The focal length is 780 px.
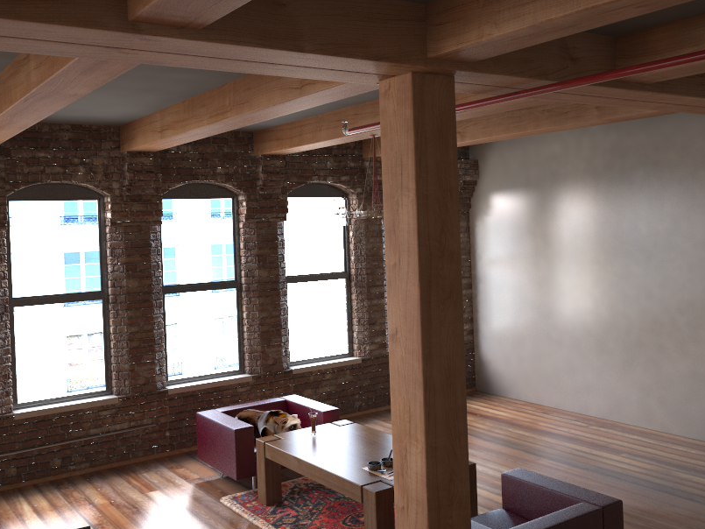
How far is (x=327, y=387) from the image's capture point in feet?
30.5

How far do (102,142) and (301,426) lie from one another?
3.41 meters

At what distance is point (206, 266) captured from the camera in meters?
8.62

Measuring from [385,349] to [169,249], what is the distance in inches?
118

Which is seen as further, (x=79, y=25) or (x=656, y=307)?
(x=656, y=307)

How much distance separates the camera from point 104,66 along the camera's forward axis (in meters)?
3.75

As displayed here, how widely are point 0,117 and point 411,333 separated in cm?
324

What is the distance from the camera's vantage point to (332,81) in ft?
13.4

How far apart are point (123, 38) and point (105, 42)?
0.11 m

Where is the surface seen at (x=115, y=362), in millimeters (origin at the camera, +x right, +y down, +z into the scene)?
(-2384, 978, 7977)

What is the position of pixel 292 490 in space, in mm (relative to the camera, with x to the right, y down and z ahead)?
(-524, 1968, 6909)

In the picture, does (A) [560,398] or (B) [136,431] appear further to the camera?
(A) [560,398]

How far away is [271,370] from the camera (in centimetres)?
886

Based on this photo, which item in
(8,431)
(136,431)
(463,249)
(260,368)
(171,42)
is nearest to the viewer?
(171,42)

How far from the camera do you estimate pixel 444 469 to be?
4044 mm

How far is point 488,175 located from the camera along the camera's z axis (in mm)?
10113

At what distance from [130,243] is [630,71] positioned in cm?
558

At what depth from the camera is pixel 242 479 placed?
6.85 m

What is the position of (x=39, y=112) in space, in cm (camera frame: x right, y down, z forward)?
(-203, -99, 510)

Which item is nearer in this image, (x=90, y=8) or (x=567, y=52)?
(x=90, y=8)

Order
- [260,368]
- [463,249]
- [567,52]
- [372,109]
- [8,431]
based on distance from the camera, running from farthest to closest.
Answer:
[463,249]
[260,368]
[8,431]
[372,109]
[567,52]

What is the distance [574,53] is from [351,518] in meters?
3.88

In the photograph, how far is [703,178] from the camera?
7.55 metres
